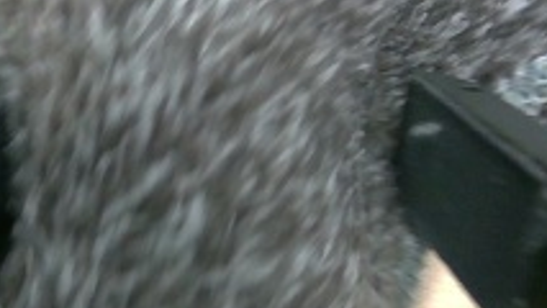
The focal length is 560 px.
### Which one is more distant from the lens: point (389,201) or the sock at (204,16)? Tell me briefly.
Given point (389,201) and the sock at (204,16), the farther one from the lens is point (389,201).

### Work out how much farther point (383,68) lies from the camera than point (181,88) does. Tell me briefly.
From the viewpoint, point (383,68) is farther than point (181,88) by approximately 0.022 m.

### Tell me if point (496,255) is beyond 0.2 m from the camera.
No

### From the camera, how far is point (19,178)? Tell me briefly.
The distance from the camera to point (19,178) is 0.085 m.

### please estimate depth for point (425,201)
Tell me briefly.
The z-distance from the camera to point (425,201) is 0.101 m.

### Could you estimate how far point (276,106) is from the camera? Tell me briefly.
From where the picture was taken, point (276,106) is about 0.087 m away.

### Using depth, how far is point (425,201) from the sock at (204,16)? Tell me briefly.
The distance from point (425,201) to the sock at (204,16) is 0.049 m.

